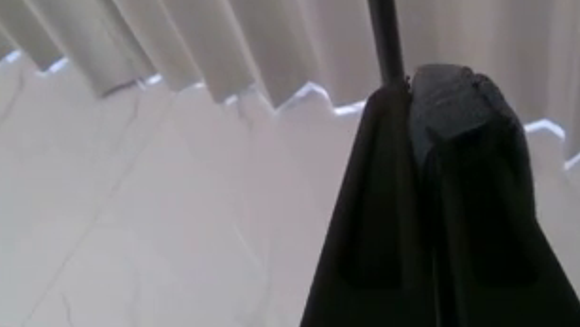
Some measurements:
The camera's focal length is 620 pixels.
The depth of point x=91, y=12 is 1.74 meters.
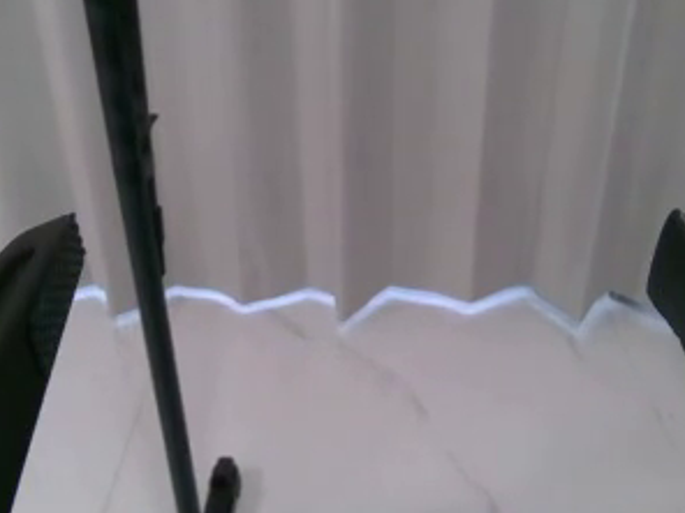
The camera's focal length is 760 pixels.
The depth of point x=595, y=477 is 1.07 meters.
